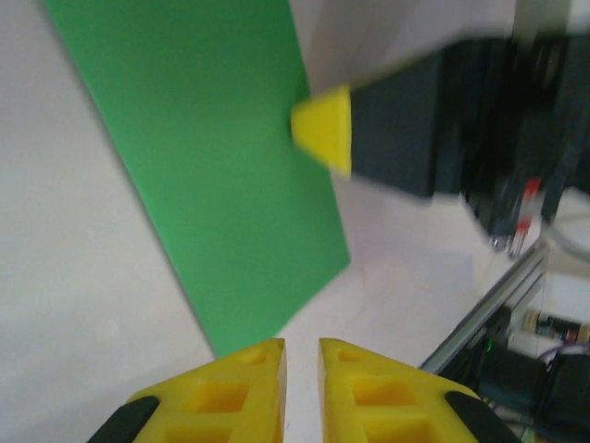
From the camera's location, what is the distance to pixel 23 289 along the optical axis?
0.11 metres

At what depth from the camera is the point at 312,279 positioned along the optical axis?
203 mm

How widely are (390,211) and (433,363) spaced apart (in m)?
0.18

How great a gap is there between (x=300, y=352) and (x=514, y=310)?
0.42 meters

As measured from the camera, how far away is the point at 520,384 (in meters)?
0.35

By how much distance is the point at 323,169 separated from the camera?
195mm

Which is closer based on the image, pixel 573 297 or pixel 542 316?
pixel 542 316

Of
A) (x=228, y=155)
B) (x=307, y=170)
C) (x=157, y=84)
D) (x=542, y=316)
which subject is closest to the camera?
(x=157, y=84)

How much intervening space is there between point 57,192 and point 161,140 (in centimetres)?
3.8

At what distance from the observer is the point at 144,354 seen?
14.2 cm

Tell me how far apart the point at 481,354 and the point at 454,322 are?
67 millimetres

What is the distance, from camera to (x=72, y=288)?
12.1 cm

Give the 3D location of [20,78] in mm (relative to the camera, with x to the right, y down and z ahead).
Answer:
(-78, -41, 103)

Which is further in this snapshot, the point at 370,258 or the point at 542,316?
the point at 542,316

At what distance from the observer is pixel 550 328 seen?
20.55 inches

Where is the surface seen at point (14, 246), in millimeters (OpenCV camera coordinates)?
(-84, 7, 108)

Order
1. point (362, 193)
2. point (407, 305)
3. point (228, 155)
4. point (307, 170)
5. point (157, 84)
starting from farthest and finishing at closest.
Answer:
point (407, 305) → point (362, 193) → point (307, 170) → point (228, 155) → point (157, 84)

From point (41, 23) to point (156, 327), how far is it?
10.8 cm

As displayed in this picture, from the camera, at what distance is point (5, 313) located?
0.358 ft

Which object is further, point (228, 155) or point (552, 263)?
point (552, 263)

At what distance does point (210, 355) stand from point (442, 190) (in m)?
0.12

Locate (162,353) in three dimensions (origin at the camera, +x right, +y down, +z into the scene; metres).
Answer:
(-0.054, 0.054, 0.147)

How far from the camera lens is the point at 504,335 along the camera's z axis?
0.46m
